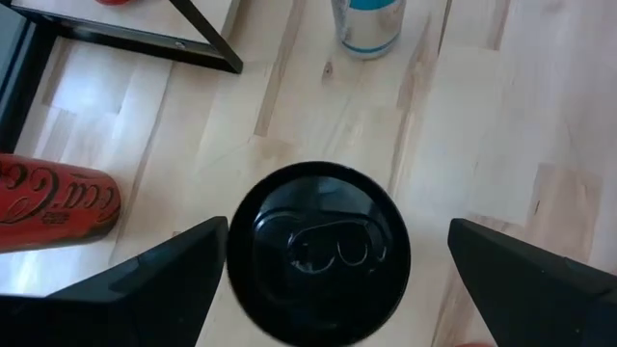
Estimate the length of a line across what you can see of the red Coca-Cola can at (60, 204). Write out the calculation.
Real span ≈ 5.9 cm
Edges: (60, 163), (60, 244)
Apparent span = 244 − 163 = 81 px
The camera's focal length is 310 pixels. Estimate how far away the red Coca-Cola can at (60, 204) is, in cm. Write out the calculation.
Distance from the camera = focal length × real span / apparent span = 310 × 5.9 / 81 = 22.6 cm
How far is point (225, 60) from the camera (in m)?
0.248
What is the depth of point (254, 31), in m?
0.276
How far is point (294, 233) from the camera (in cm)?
9.3
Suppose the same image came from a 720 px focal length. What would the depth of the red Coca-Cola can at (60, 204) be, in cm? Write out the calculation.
Distance from the camera = focal length × real span / apparent span = 720 × 5.9 / 81 = 52.4 cm
